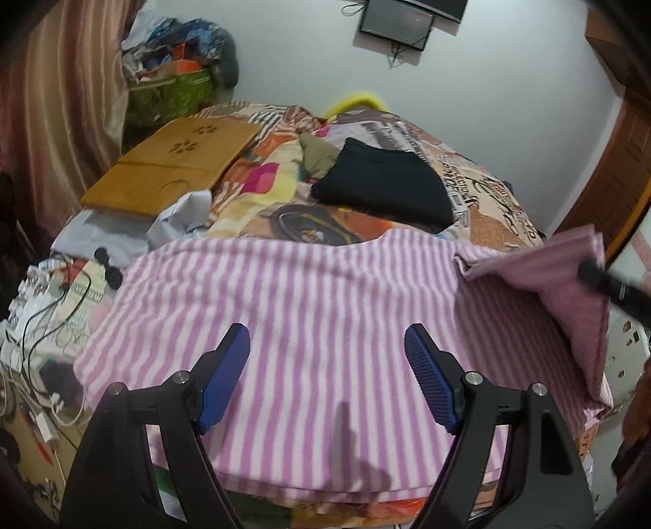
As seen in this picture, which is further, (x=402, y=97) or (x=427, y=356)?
(x=402, y=97)

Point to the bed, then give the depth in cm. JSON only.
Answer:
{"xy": [488, 195], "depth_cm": 53.1}

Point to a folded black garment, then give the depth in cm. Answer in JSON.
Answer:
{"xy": [387, 183], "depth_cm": 41.7}

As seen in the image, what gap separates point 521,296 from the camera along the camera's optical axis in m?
0.241

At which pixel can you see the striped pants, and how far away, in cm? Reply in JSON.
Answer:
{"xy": [326, 318], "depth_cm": 20.6}

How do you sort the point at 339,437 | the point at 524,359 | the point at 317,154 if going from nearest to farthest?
the point at 339,437 < the point at 524,359 < the point at 317,154

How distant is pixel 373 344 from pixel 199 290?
0.148m

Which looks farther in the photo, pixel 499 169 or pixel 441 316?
pixel 499 169

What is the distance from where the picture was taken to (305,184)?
429 millimetres

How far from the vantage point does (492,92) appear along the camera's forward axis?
42.79 inches

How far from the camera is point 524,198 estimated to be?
1.602 meters

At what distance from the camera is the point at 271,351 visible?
0.171 m

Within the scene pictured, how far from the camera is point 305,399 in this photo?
0.155 meters

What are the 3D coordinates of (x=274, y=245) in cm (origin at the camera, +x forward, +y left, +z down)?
(23.6, 5.0, -1.6)

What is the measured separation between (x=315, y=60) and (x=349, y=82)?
0.852ft

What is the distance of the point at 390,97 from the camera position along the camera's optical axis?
1288 millimetres

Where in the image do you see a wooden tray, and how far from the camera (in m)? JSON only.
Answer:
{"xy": [171, 163], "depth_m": 0.480}

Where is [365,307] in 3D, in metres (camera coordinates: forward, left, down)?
(0.226, -0.037, 0.041)

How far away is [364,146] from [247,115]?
0.602 meters

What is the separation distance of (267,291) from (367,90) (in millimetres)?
1569

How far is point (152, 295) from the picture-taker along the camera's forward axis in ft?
0.546
